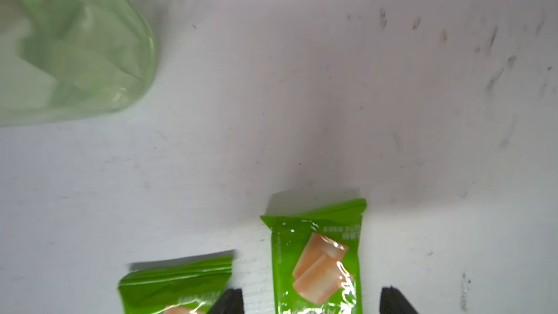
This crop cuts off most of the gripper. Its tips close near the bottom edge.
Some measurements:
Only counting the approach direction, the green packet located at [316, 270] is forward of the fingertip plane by 2.2 centimetres.
